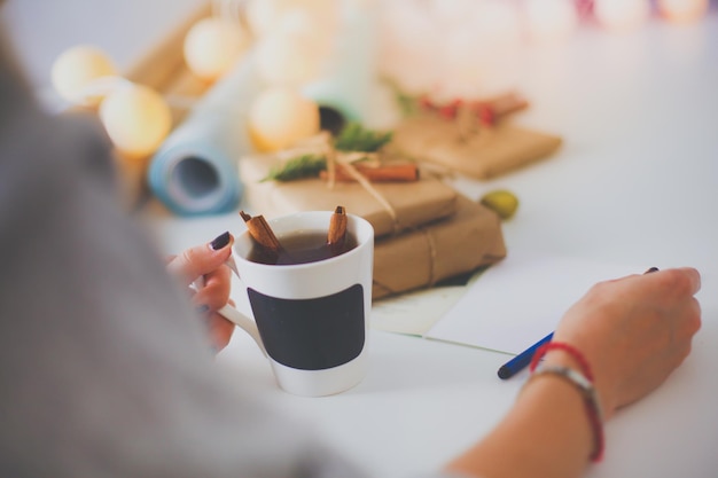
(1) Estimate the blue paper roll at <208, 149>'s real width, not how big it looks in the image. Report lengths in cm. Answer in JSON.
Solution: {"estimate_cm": 6.0}
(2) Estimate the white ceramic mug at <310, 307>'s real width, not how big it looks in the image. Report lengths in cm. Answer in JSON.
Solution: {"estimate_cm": 8.6}
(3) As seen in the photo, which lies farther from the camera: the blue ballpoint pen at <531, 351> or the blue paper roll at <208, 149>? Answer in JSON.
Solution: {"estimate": "blue paper roll"}
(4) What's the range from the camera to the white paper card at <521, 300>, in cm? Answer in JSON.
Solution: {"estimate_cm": 77.3}
